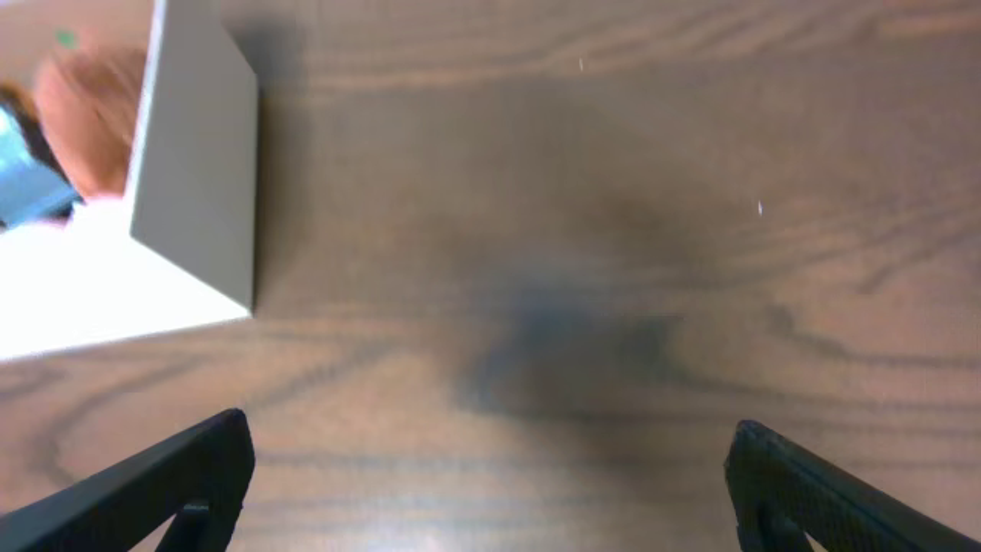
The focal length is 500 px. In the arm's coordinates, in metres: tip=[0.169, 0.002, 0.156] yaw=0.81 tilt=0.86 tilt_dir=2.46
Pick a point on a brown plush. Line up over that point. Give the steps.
Brown plush: at (89, 77)
Spot straight below the gripper: (517, 483)
Gap right in the picture ~ -0.203 m
Gap up in the picture ~ 0.182 m
Picture right, in the arm's axes = (cos(yaw), sin(yaw)) = (cos(0.81), sin(0.81)) = (0.689, 0.724)
Picture up, in the arm's axes = (-sin(yaw), cos(yaw)) = (-0.724, 0.689)
Move = gap right * picture right + gap up * picture up = -0.203 * (0.689, 0.724) + 0.182 * (-0.724, 0.689) = (-0.272, -0.022) m
Goal = tip + move = (0.169, 0.002) + (-0.272, -0.022) = (-0.103, -0.020) m
Distance to move = sqrt((-0.272)**2 + (-0.022)**2) = 0.273 m
Already lined up (within 0.02 m)? 0.273 >= 0.02, so no
